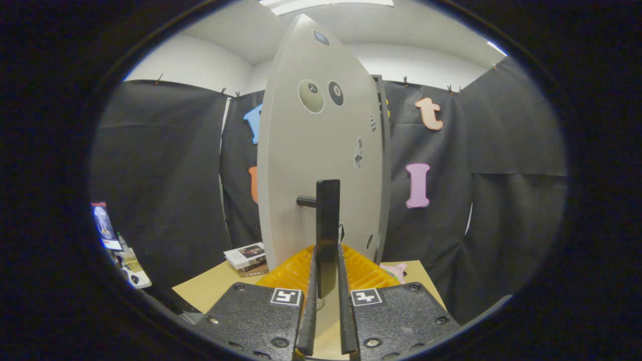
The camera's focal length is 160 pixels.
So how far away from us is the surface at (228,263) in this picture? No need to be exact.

About 29 in

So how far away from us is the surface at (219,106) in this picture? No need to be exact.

About 42 in

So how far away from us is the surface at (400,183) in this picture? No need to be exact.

About 41 in

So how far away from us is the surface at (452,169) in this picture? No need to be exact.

About 36 in

